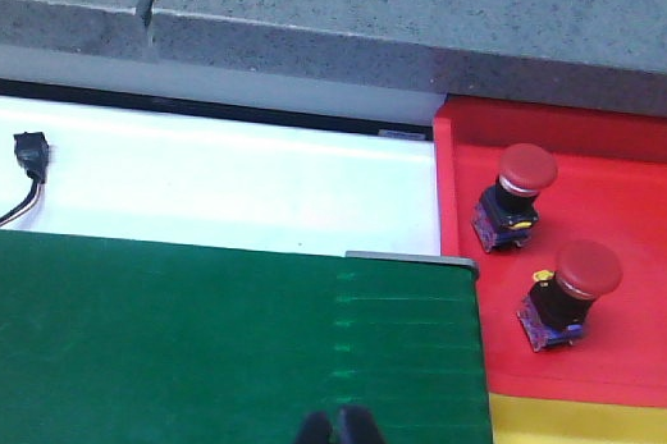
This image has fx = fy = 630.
Question: If the red button @ <529, 166> were slid straight up to the top edge of the photo, would it still be in the left half? Return JSON.
Answer: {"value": "no"}

Question: Cutting the print down the middle and keeping only the right piece, would you still have most of the red button @ <529, 166>? Return JSON.
Answer: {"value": "yes"}

